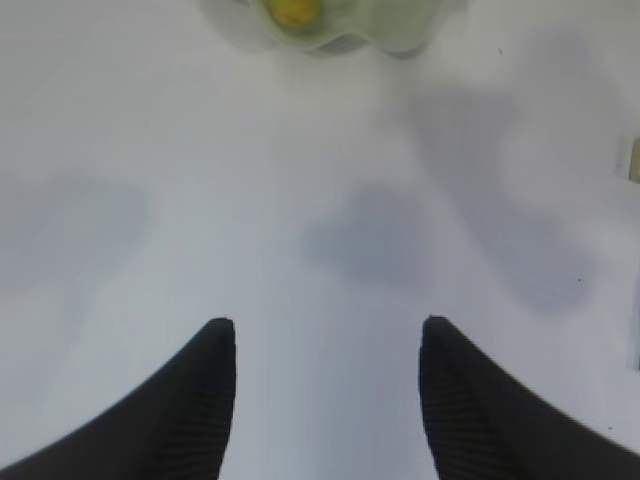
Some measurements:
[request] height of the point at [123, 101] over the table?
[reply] 0 mm.
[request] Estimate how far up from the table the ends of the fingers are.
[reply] 198 mm.
